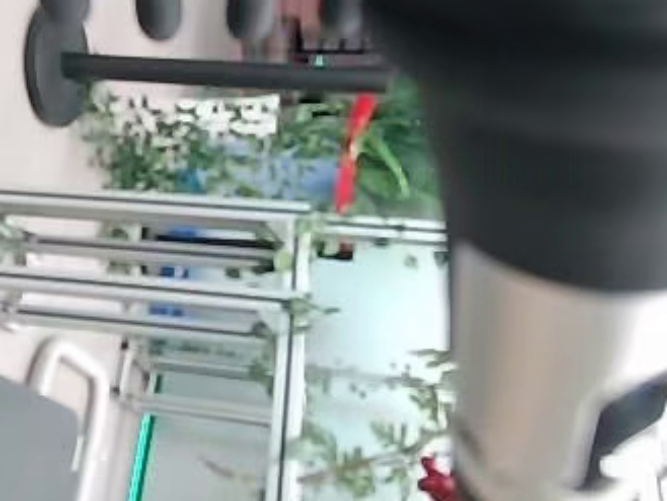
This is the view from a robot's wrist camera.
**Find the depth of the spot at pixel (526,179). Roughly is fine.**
3 inches

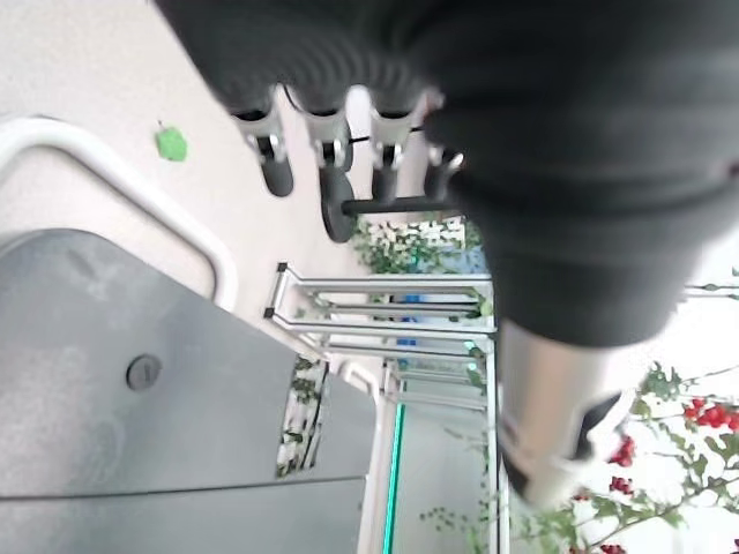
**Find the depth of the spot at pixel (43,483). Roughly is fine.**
7 inches

